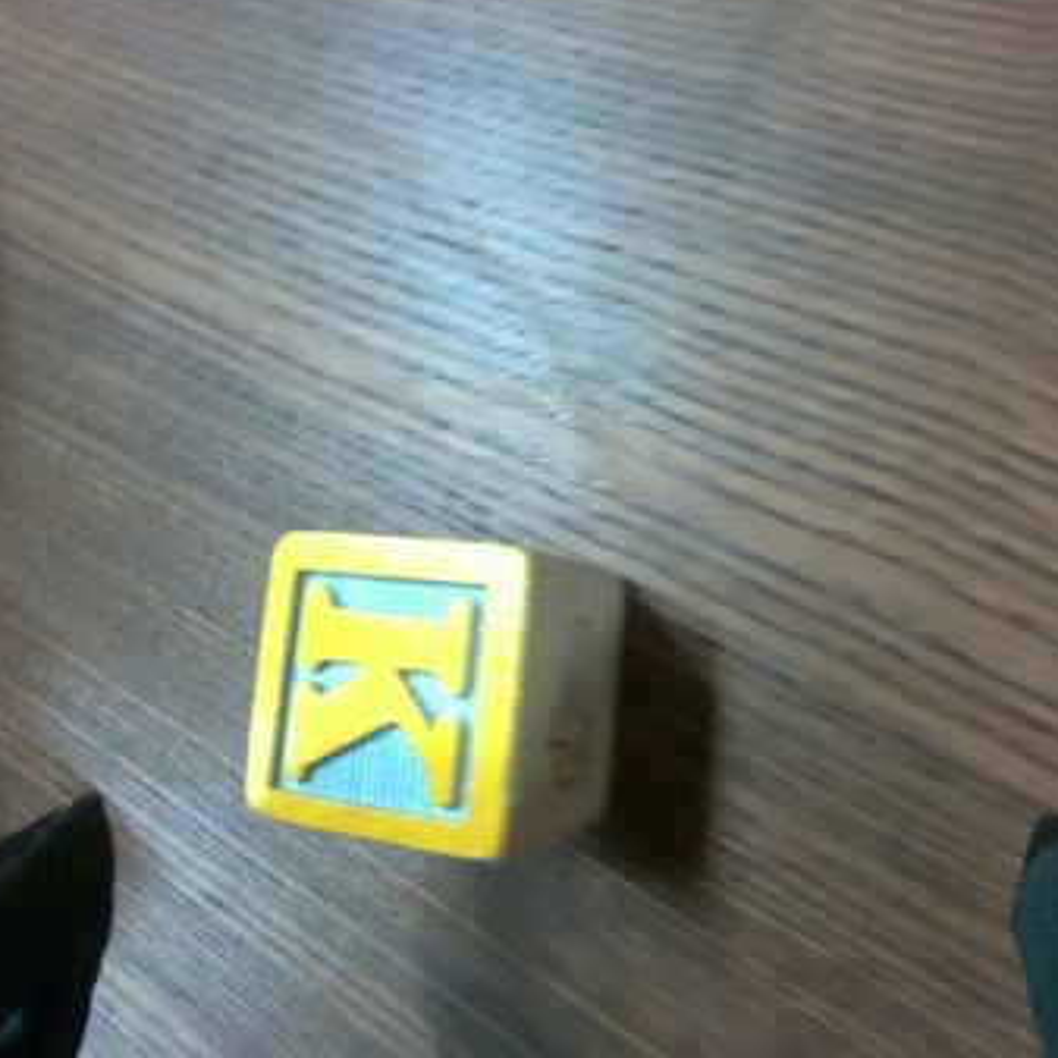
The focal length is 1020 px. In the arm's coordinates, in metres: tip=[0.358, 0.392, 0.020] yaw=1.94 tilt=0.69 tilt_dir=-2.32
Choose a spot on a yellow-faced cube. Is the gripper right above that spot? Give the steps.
Yellow-faced cube: pixel (437, 638)
Where the gripper would land: (641, 826)
Error right in the image ≈ -0.012 m
Error up in the image ≈ 0.021 m
Image right, in the arm's axes = (cos(yaw), sin(yaw)) = (cos(1.94), sin(1.94)) = (-0.361, 0.933)
Image up, in the arm's axes = (-sin(yaw), cos(yaw)) = (-0.933, -0.361)
Move = error right × image right + error up × image up = -0.012 × (-0.361, 0.933) + 0.021 × (-0.933, -0.361) = (-0.015, -0.019) m
Target = tip + move = (0.358, 0.392) + (-0.015, -0.019) = (0.343, 0.373) m
Distance to move = √((-0.015)² + (-0.019)²) = 0.024 m
Lined up (within 0.02 m)? 0.024 ≥ 0.02, so no
